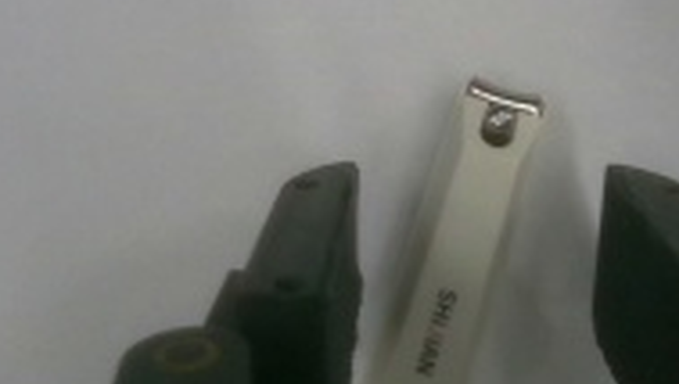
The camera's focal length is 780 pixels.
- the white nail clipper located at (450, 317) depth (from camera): 10.1 centimetres
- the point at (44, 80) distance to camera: 12.1 centimetres
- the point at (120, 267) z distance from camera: 11.9 centimetres
